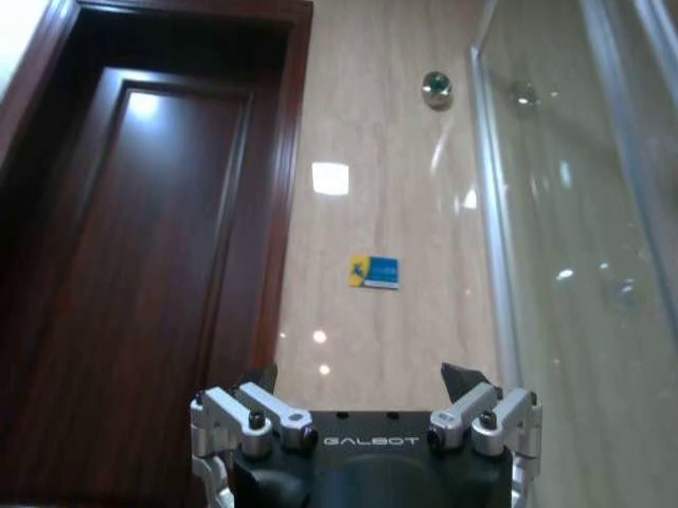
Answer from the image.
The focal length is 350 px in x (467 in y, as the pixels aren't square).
The depth at pixel <471, 151> is 100 cm.
The image puts pixel <250, 288> at a depth of 97 cm.
Pixel <278, 255> and pixel <250, 288> are 17 cm apart.
From the viewpoint of this photo, pixel <278, 255> is 86 cm away.
Pixel <74, 314> appears at a camera distance of 94 cm.
